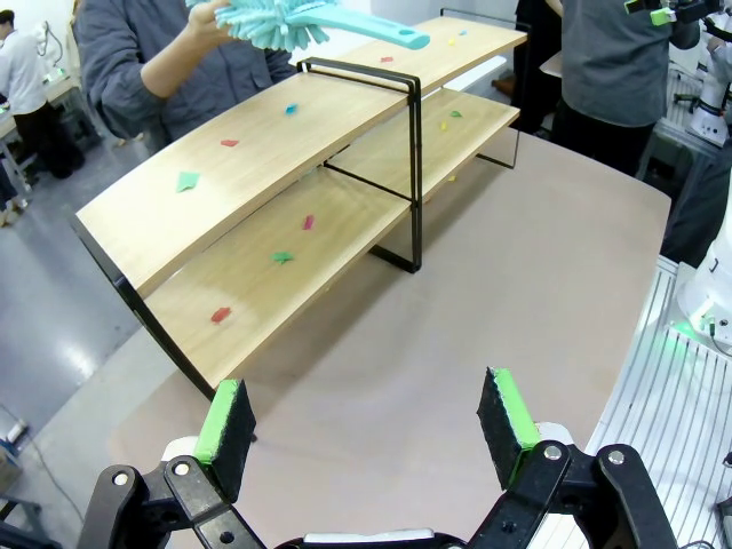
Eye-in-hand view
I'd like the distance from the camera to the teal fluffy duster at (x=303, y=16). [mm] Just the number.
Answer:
352
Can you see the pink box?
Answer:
no
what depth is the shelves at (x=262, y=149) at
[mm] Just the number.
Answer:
428
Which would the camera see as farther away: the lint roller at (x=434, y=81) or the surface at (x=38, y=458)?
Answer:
lint roller not found
